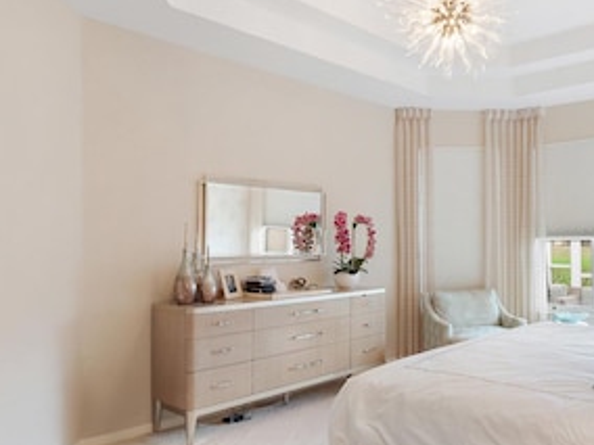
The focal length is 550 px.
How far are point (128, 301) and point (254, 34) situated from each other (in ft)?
6.24

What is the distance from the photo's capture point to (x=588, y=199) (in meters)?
4.55

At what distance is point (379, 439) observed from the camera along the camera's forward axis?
6.84 ft

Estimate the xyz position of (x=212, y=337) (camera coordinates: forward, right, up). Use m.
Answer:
(3.55, -0.47, -0.72)

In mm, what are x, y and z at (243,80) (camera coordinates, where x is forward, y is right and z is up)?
(4294, -338, 1054)

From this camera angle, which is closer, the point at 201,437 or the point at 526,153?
the point at 201,437

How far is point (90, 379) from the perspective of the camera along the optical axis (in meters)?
3.64

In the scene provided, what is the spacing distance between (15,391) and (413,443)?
6.56 ft

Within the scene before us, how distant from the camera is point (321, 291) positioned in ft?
14.1

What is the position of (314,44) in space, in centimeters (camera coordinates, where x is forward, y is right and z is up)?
(407, 17, 129)

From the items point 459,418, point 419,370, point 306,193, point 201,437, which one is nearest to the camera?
point 459,418

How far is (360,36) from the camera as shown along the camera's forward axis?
4159 millimetres

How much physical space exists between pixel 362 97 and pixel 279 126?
0.95m

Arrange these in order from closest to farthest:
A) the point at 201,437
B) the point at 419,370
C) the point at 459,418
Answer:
the point at 459,418 → the point at 419,370 → the point at 201,437

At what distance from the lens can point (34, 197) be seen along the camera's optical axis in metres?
3.17

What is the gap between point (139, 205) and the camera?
12.6 ft

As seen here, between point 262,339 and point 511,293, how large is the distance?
2498 mm

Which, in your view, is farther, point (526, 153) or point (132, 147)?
point (526, 153)

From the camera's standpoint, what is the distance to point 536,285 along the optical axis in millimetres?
4778

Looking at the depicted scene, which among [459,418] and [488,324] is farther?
[488,324]

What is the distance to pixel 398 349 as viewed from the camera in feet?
16.7

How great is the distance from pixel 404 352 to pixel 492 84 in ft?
8.64

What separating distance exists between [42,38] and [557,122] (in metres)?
4.03
